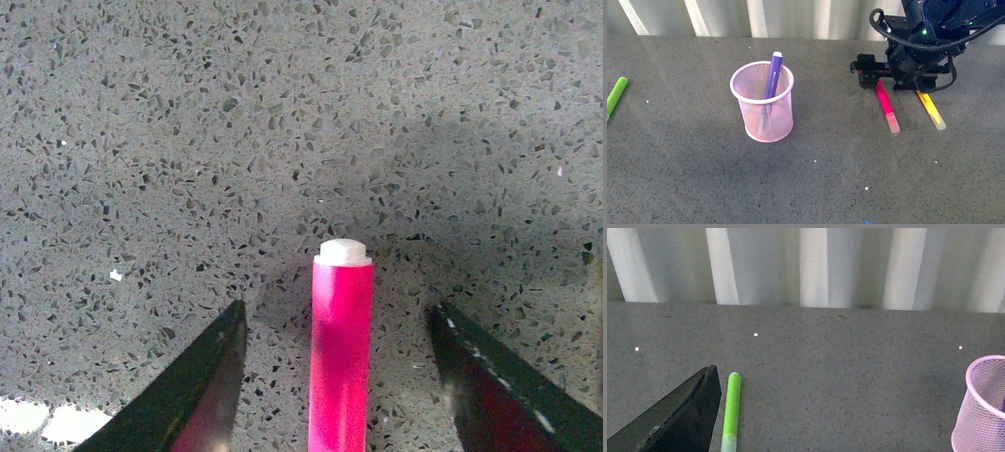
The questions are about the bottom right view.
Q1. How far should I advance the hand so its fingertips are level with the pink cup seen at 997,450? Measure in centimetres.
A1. 16.4

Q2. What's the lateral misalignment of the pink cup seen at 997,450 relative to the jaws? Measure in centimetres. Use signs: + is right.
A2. +14.6

